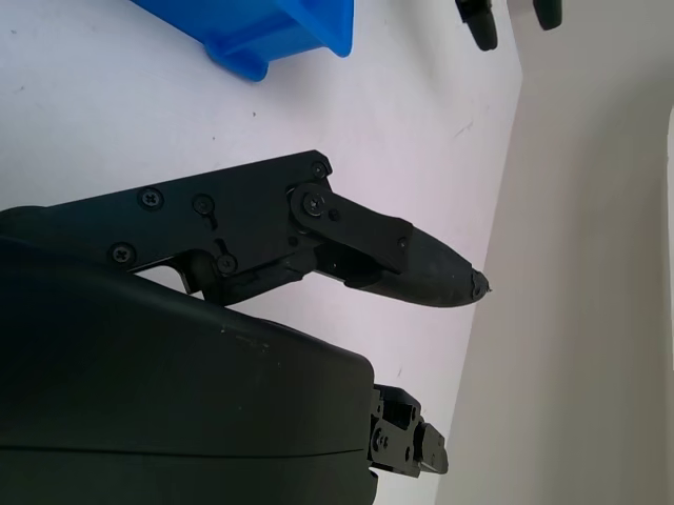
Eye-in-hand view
What's the depth of the point at (159,32) in this frame, in inches?
=> about 8.4 inches
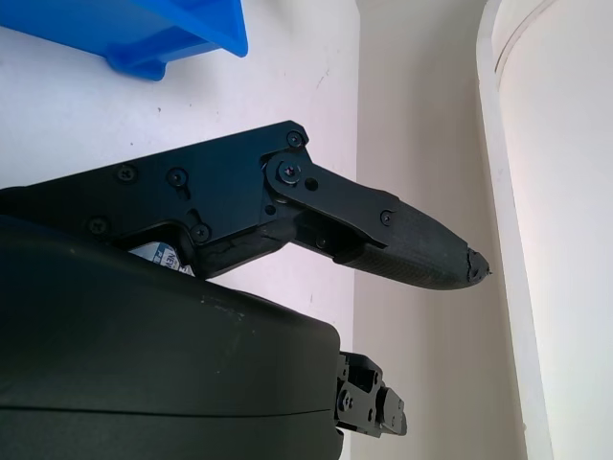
What's the depth of the point at (86,118) in this frame, in inches?
=> about 8.2 inches
